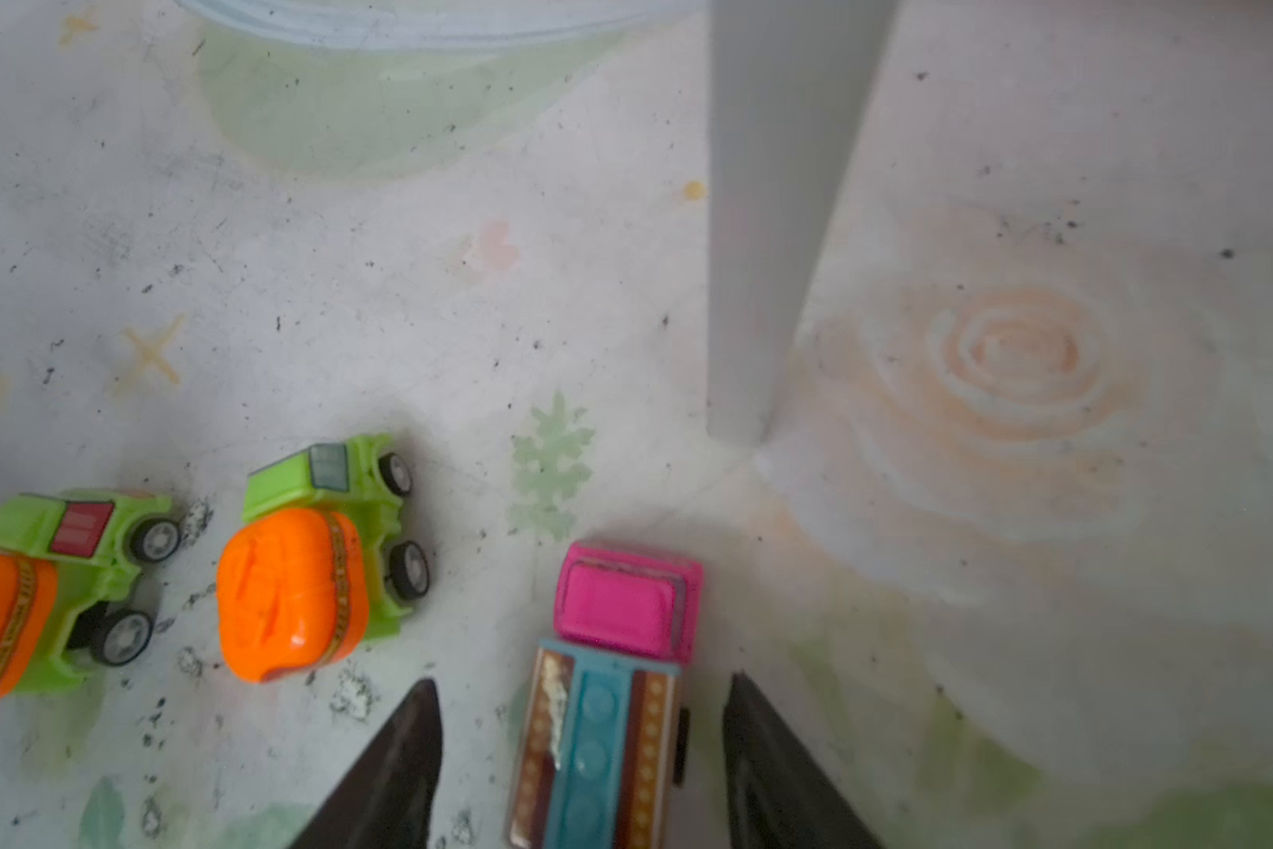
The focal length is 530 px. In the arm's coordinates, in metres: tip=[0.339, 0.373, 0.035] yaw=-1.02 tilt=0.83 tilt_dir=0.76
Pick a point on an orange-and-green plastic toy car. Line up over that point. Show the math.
Orange-and-green plastic toy car: pixel (9, 619)
Going straight down, the gripper lands at: (576, 708)
Offset right in the image ≈ -0.125 m
Offset up in the image ≈ 0.014 m
Image right, in the arm's axes = (cos(yaw), sin(yaw)) = (cos(-1.02), sin(-1.02)) = (0.523, -0.852)
Image up, in the arm's axes = (-sin(yaw), cos(yaw)) = (0.852, 0.523)
Move = offset right · image right + offset up · image up = -0.125 · (0.523, -0.852) + 0.014 · (0.852, 0.523) = (-0.053, 0.114) m
New position = tip + move = (0.339, 0.373) + (-0.053, 0.114) = (0.286, 0.487) m
Distance to move = √((-0.053)² + 0.114²) = 0.126 m
Lined up already (within 0.02 m)? 0.126 ≥ 0.02, so no
